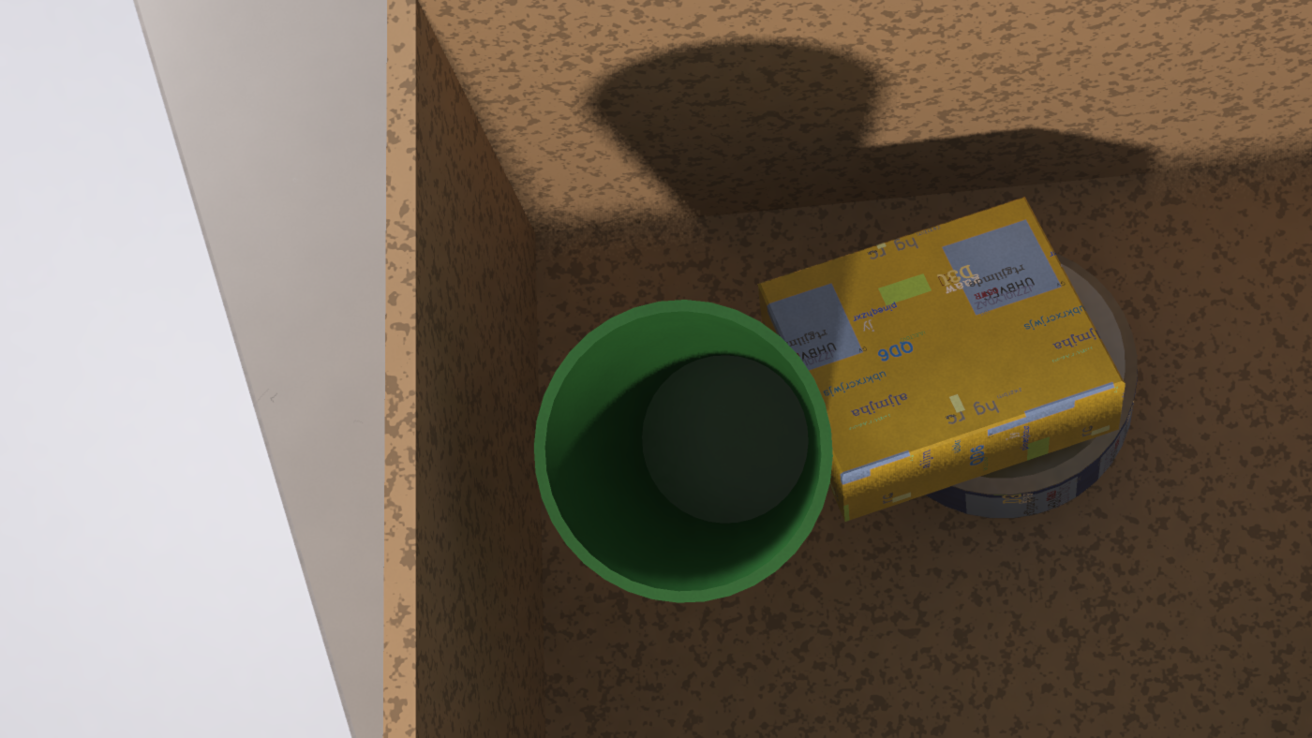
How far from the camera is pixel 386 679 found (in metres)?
0.549

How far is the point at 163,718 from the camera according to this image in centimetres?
148.4

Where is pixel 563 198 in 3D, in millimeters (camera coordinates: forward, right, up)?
(744, -31, 58)

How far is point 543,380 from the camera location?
751 millimetres

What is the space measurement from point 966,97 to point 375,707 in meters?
0.276

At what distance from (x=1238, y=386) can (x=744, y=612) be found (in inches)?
6.95

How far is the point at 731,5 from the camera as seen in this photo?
627 mm

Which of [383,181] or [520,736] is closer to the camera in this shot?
[520,736]

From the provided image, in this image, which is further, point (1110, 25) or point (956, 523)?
point (956, 523)

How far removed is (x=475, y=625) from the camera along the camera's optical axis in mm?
620

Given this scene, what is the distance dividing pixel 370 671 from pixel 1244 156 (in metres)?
0.338

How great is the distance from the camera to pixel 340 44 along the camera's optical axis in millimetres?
813

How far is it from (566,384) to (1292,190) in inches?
11.33

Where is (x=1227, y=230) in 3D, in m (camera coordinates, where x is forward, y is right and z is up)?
(0.732, 0.191, 0.046)

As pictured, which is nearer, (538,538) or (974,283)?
(974,283)

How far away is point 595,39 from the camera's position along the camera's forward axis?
0.643m

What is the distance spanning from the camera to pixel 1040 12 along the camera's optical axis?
0.638m
